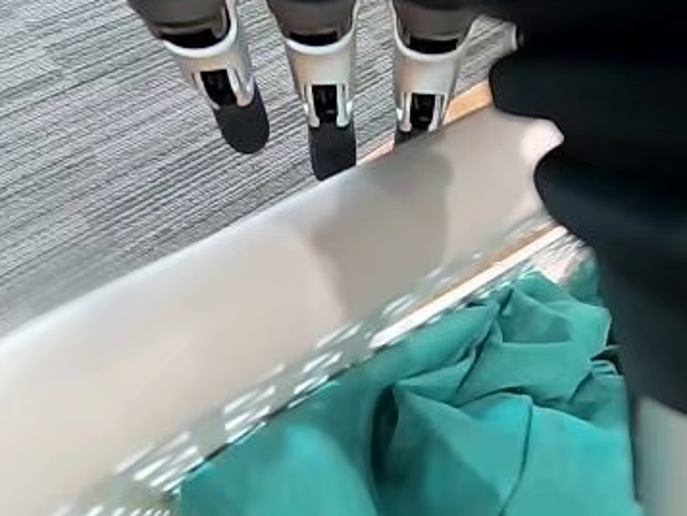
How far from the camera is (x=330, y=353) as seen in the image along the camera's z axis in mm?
104

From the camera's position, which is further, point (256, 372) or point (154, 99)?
point (154, 99)

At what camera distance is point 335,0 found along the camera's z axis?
81mm

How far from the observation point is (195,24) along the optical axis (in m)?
0.131

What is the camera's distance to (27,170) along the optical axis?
25.44 inches

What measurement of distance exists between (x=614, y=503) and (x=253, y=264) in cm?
11.3

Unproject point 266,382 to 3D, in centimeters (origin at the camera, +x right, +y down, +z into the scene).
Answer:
(-1.2, 2.0, 9.6)

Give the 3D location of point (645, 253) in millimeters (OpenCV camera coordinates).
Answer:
(25, 0, 49)

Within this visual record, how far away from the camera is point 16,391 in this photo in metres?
0.078

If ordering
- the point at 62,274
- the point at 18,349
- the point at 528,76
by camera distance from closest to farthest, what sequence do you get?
the point at 528,76 < the point at 18,349 < the point at 62,274

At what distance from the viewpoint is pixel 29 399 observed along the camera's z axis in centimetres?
7.7

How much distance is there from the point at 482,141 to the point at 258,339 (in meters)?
0.047

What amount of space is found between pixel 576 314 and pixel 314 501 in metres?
0.112

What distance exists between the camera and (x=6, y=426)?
7.7cm

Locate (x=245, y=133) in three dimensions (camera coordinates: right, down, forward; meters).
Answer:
(-0.032, -0.040, 0.199)

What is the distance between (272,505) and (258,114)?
0.116 metres

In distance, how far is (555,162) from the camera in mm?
58

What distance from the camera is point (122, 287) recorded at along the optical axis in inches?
3.58

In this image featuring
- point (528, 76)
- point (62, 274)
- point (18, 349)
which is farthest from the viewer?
point (62, 274)

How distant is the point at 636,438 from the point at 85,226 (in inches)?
25.48
